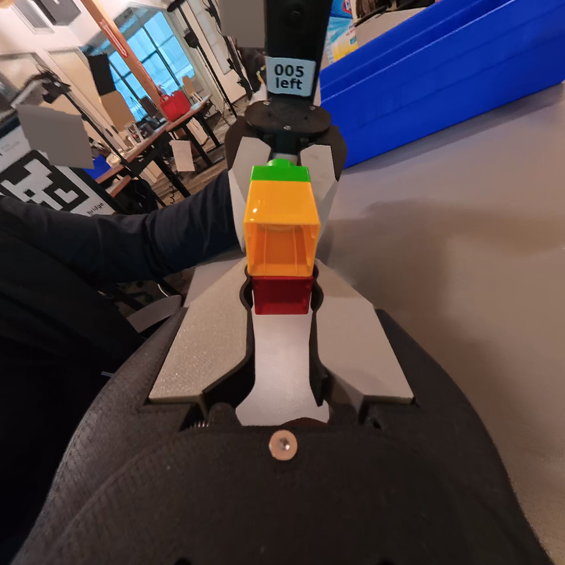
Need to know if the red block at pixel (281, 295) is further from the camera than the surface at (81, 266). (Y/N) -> N
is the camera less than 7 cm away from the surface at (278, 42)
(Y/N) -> N
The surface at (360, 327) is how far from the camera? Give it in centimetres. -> It's 8.5 cm away.
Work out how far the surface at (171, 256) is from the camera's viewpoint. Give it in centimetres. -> Its depth is about 39.0 cm.
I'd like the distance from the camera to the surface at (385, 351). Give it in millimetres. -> Roughly 76 mm.
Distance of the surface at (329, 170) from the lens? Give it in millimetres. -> Its depth is about 176 mm.
